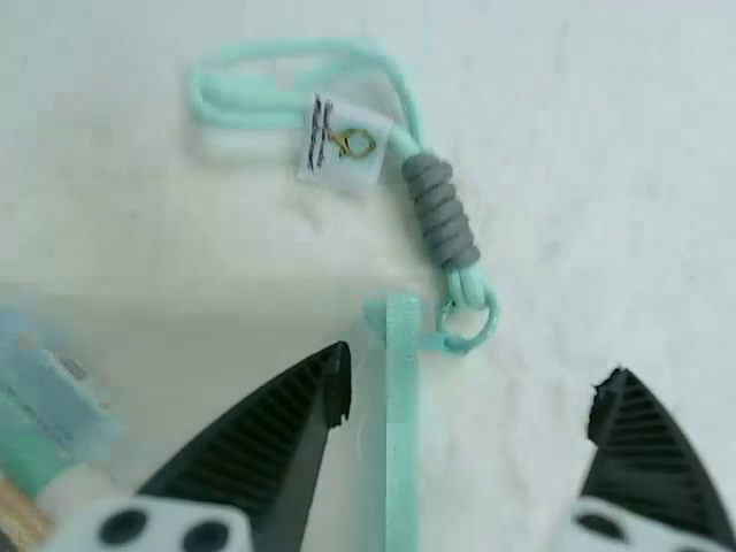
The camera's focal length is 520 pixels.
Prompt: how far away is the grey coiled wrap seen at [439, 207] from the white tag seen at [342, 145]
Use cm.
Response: 4.6 cm.

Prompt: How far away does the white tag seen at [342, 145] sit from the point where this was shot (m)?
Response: 0.201 m.

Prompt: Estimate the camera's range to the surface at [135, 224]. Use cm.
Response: 20.8 cm.

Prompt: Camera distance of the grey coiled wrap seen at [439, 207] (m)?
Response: 0.190 m.

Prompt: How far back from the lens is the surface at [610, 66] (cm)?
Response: 20.6 cm.

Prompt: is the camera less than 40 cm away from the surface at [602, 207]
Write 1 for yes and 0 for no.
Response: 1

